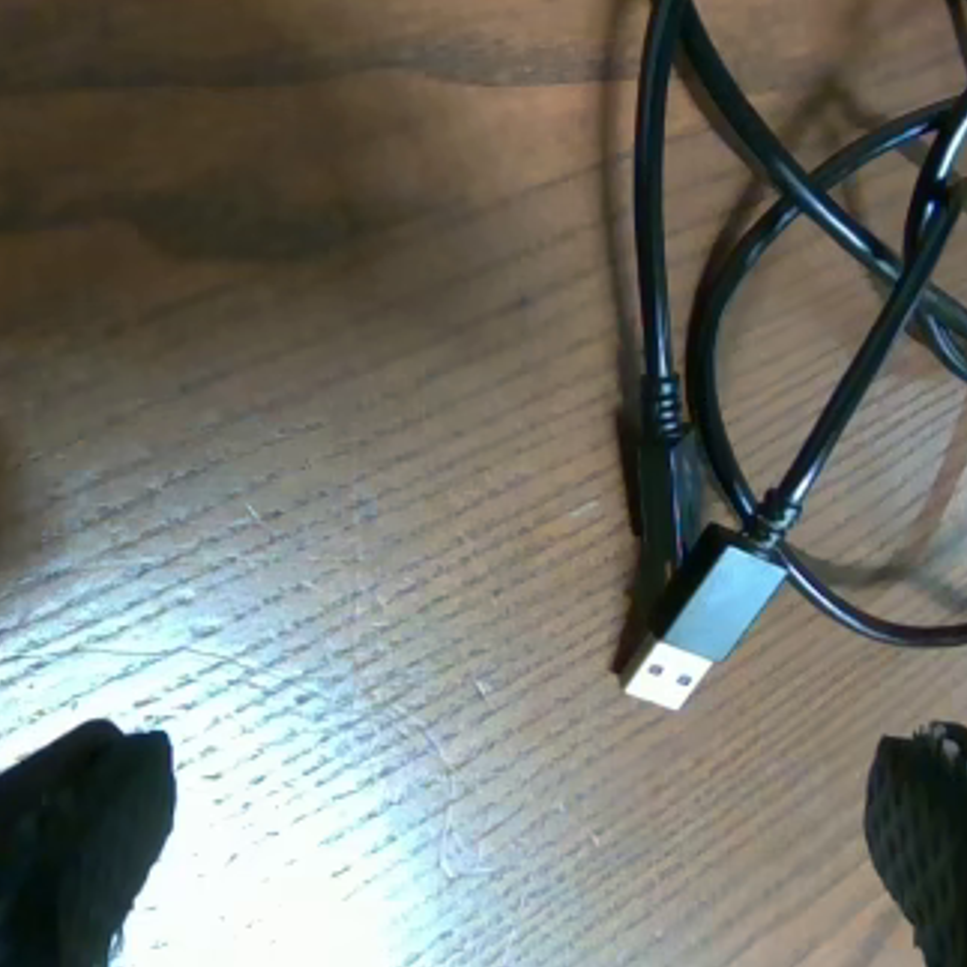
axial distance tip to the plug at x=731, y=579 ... 2.6 inches
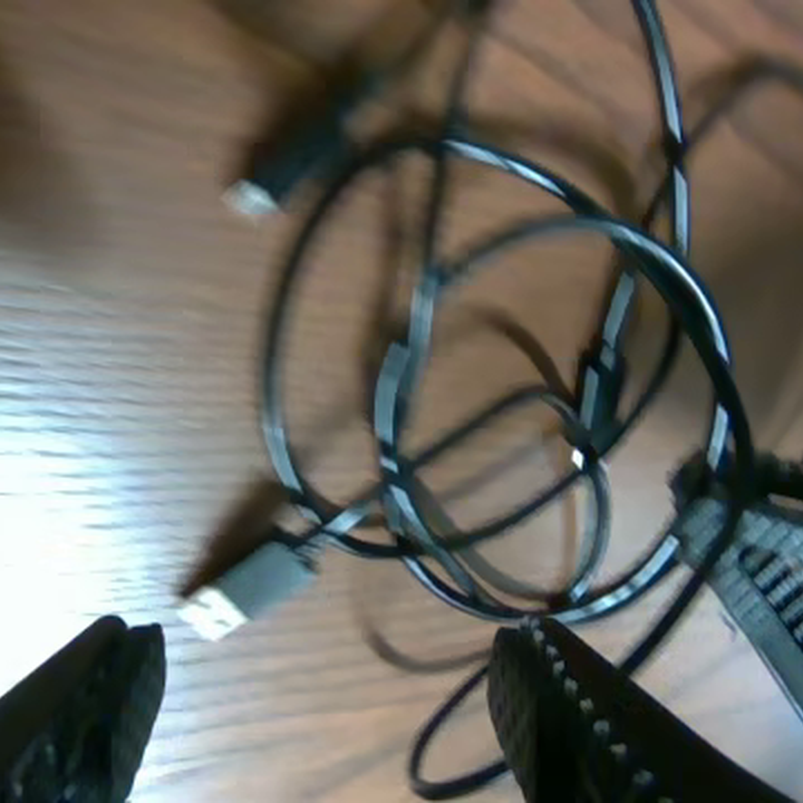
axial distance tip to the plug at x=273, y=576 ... 2.8 inches
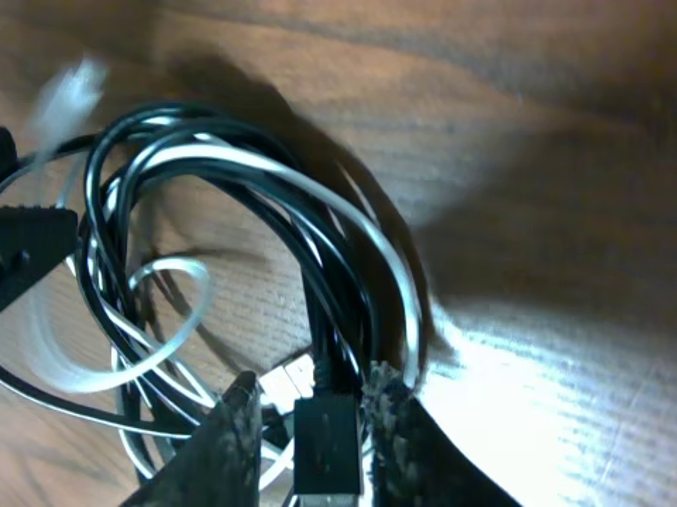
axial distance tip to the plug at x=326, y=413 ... 0.2 inches
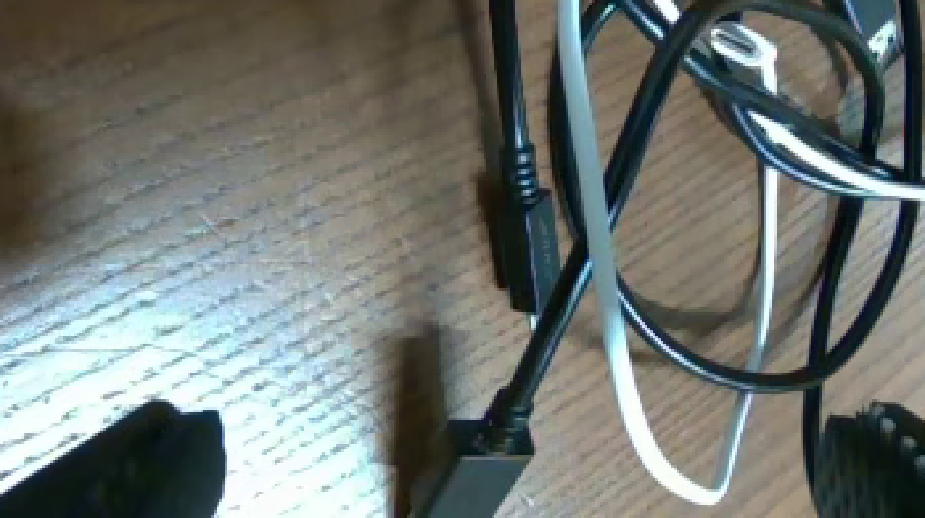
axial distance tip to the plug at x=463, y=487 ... 1.5 inches
